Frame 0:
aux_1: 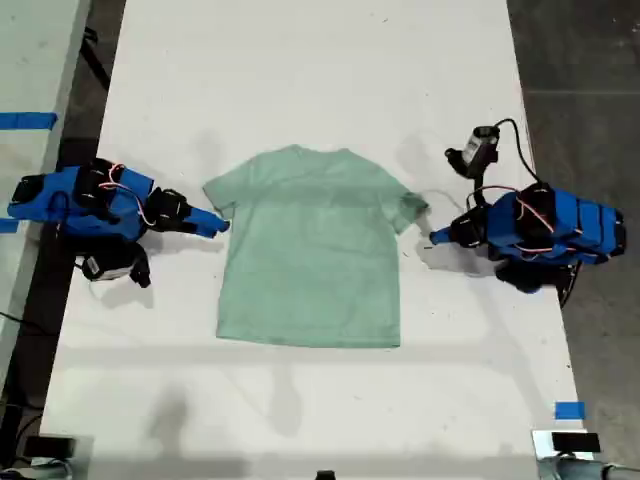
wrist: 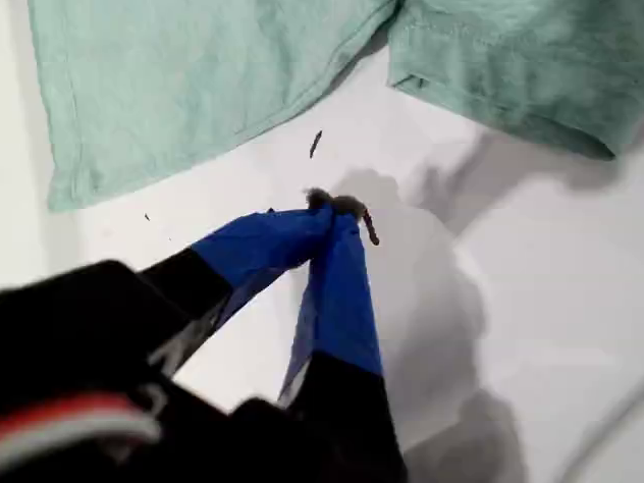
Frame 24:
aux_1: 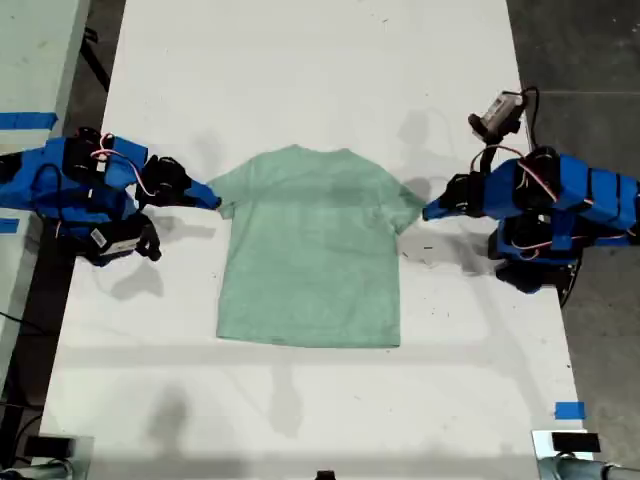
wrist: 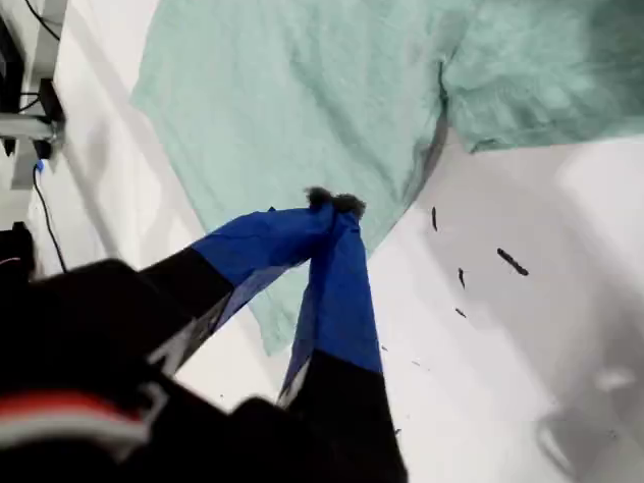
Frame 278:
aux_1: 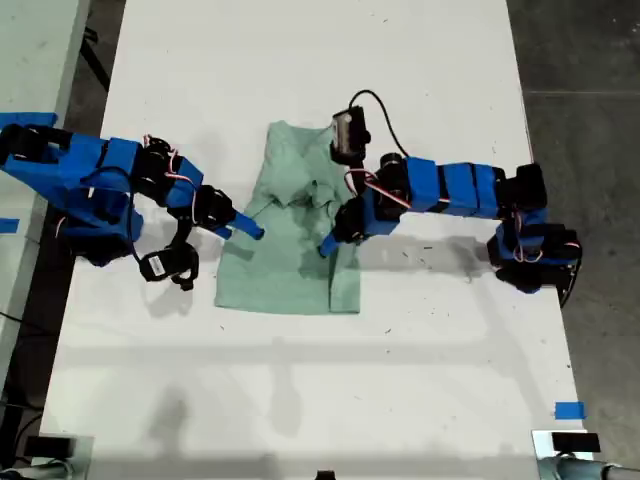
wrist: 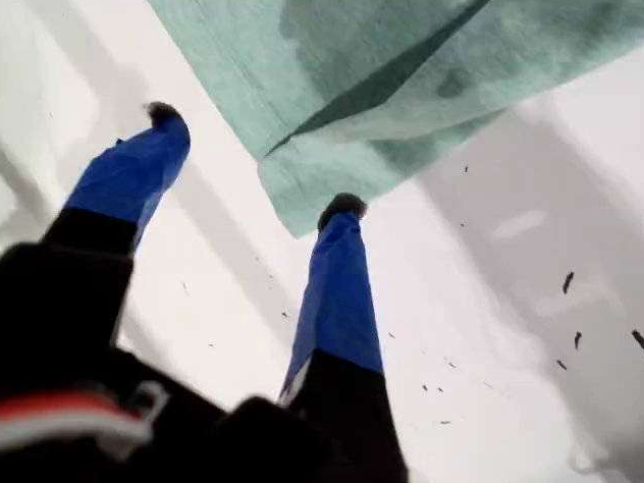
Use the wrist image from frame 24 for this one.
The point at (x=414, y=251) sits 23.5 centimetres from the camera.
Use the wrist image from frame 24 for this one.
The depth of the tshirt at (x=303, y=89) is 27.2 centimetres.
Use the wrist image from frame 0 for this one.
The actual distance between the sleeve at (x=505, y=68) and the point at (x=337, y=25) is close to 5.7 centimetres.
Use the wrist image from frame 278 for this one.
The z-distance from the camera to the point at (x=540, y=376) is 22.6 centimetres.
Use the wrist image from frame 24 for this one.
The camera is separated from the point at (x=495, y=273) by 21.0 centimetres.
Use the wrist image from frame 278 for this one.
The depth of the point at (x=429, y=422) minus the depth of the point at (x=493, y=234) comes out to 7.7 centimetres.
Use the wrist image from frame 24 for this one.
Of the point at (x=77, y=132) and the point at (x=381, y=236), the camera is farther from the point at (x=77, y=132).
